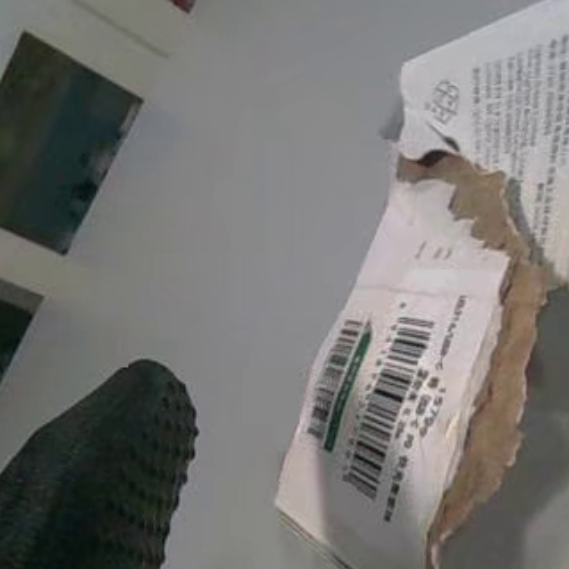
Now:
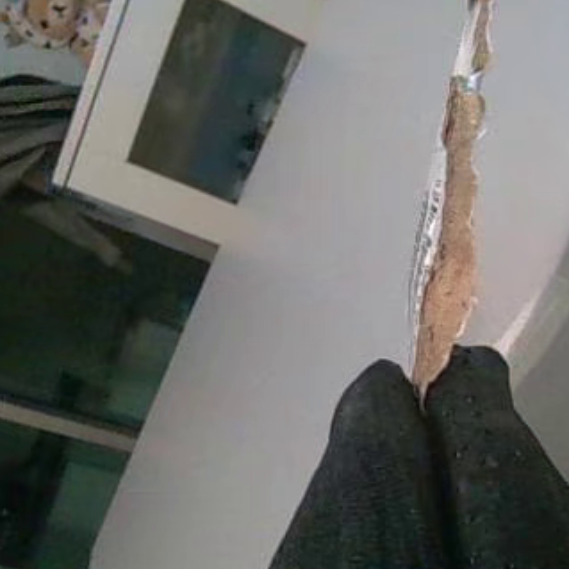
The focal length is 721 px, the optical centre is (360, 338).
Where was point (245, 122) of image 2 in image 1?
[77, 171]
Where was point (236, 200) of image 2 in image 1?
[65, 251]
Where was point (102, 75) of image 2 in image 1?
out of view
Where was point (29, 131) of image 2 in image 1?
out of view
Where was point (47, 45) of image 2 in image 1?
out of view
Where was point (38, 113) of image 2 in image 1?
out of view
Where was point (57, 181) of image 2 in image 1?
out of view
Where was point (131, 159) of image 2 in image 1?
out of view
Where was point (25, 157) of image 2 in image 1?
out of view
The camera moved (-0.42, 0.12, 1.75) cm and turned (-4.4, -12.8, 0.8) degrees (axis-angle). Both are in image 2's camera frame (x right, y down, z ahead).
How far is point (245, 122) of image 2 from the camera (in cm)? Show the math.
Match in image 1: (77, 171)
Lens distortion: small
Without the rotation = (77, 171) rotated by (4.4, 12.8, -0.8) degrees = (244, 126)
Parallax in y = 126 - 122 = 4 px, too small to triangulate
Depth: about 97.2 cm
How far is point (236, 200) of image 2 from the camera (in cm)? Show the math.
Match in image 1: (65, 251)
Lens distortion: small
Without the rotation = (65, 251) rotated by (4.4, 12.8, -0.8) degrees = (236, 204)
Parallax in y = 204 - 200 = 4 px, too small to triangulate
Depth: about 99.9 cm
